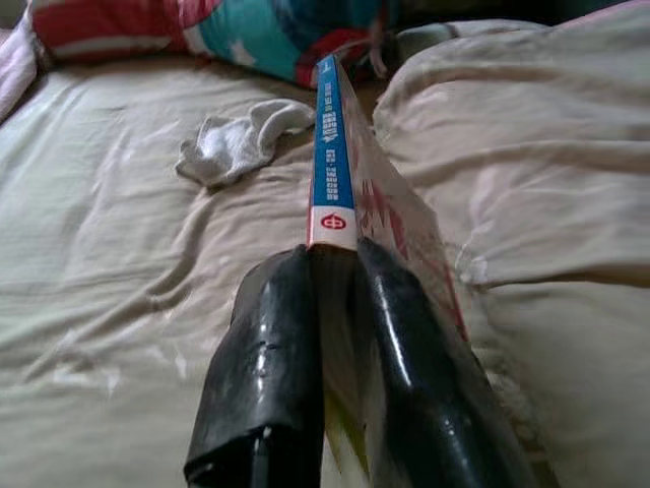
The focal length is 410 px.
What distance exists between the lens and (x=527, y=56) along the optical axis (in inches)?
16.64

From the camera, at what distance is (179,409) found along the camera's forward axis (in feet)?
1.022

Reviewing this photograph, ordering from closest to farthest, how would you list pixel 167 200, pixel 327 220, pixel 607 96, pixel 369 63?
pixel 327 220 → pixel 607 96 → pixel 167 200 → pixel 369 63

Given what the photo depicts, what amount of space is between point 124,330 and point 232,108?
430mm

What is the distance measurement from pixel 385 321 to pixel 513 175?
0.282 meters

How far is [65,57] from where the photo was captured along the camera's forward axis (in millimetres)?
929

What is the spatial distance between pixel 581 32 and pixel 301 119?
1.174 ft

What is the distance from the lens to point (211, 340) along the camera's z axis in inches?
14.16

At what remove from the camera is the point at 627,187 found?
25.9 centimetres

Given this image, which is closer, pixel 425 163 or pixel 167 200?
pixel 425 163

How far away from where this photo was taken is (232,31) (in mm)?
687

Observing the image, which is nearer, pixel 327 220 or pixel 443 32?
pixel 327 220

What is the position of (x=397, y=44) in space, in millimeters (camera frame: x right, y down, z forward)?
(124, -322, 666)

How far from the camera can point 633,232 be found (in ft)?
0.757

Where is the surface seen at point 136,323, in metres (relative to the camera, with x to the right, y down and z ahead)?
(-0.175, 0.079, 0.383)

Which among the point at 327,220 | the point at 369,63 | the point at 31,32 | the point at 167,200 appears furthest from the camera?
the point at 31,32

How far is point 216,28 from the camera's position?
0.714 m

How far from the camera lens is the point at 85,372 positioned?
34.7cm

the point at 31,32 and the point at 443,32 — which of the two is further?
the point at 31,32

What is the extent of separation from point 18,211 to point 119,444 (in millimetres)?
401

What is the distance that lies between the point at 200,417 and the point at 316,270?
0.041 meters

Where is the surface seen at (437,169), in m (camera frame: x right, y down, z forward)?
(0.107, -0.066, 0.377)
